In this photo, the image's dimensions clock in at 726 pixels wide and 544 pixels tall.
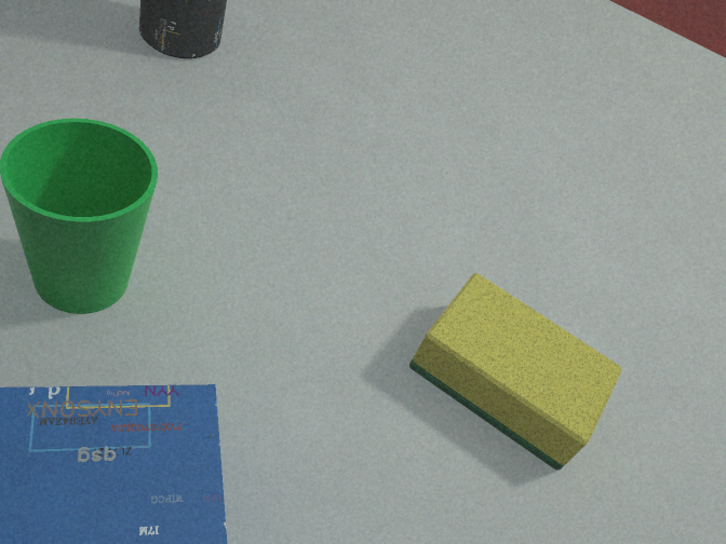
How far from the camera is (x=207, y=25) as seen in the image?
585 mm

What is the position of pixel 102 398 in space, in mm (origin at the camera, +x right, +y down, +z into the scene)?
(-120, 58, 344)

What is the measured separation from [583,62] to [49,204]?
564mm

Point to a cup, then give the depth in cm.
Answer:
[79, 186], 42.4 cm

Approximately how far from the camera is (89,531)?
1.001 ft

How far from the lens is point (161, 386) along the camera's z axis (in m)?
0.36

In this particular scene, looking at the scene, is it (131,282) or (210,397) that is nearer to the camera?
(210,397)

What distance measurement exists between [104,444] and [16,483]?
0.04 metres

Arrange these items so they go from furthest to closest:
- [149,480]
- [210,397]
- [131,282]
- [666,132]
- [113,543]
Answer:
1. [666,132]
2. [131,282]
3. [210,397]
4. [149,480]
5. [113,543]

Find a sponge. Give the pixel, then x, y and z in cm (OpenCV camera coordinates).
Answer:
(518, 371), at (8.9, 5.8, 43.9)

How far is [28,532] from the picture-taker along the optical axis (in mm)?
298

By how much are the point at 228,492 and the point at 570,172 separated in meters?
0.41

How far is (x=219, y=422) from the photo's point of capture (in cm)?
40.6

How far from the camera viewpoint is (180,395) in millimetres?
356

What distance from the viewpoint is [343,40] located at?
2.240 feet

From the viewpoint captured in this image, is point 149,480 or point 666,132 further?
point 666,132

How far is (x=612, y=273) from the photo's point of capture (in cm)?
57.3

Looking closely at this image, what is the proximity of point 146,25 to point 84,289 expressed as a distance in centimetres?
27.3

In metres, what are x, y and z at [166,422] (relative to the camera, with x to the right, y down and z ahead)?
(-0.090, 0.069, 0.345)
